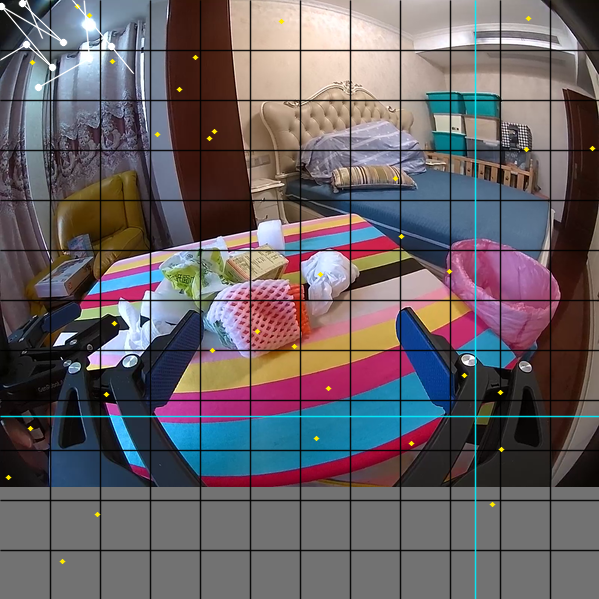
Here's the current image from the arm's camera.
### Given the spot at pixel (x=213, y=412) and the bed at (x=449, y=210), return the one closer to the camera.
The spot at pixel (x=213, y=412) is closest.

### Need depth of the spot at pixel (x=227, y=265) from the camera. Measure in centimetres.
I'd say 32.3 centimeters.

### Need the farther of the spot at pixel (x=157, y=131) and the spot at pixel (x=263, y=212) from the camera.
I'd go with the spot at pixel (x=263, y=212).

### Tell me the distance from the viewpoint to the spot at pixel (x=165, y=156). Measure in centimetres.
The spot at pixel (x=165, y=156) sits about 133.3 centimeters away.

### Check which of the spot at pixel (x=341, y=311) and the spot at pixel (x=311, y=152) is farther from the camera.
The spot at pixel (x=311, y=152).

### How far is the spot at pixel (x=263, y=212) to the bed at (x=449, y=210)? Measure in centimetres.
Around 137.1 centimeters.

